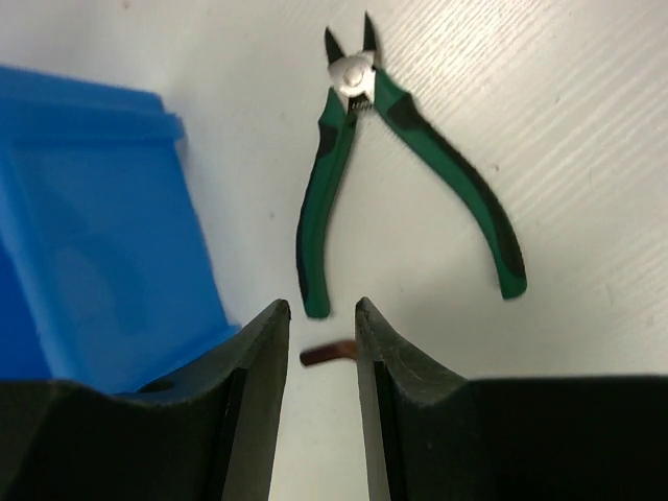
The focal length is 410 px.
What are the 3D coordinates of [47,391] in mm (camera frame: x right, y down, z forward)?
(-24, 11, 34)

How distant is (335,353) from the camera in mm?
244

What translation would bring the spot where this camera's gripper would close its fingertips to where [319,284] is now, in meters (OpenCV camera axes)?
(-0.004, -0.002, 0.082)

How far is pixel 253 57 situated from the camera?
223 mm

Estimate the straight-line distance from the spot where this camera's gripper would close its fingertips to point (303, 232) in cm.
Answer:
8.1

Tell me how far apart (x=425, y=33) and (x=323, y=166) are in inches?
3.06

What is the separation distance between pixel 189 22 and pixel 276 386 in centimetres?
21.6

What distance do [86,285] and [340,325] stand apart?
0.436 feet

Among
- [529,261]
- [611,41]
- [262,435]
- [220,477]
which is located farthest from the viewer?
[529,261]

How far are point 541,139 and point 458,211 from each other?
0.05 meters

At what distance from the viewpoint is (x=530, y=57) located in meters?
0.18

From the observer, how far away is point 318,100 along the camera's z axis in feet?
0.71

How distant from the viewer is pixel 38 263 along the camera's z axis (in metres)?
0.16

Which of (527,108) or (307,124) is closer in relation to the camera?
(527,108)

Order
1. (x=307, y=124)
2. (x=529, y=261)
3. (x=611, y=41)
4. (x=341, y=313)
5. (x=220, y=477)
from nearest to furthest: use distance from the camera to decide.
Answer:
(x=220, y=477) → (x=611, y=41) → (x=529, y=261) → (x=307, y=124) → (x=341, y=313)

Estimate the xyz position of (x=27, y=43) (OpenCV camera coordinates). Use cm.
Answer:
(-21.2, -14.5, 28.1)

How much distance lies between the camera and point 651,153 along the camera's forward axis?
0.556ft

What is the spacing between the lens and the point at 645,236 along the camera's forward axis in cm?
17.7

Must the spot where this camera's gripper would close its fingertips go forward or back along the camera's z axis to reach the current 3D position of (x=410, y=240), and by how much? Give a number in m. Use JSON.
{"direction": "forward", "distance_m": 0.067}

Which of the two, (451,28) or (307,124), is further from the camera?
(307,124)

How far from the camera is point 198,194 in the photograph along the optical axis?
0.849ft

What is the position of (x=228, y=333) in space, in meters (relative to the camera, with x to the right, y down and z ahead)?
(-0.069, 0.051, 0.264)

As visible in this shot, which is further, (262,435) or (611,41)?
(611,41)

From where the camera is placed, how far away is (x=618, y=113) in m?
0.17

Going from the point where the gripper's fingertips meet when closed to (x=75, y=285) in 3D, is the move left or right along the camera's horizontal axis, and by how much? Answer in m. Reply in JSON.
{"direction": "left", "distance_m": 0.108}

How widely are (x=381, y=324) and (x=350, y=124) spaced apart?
0.411 feet

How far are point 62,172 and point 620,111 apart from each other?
241 millimetres
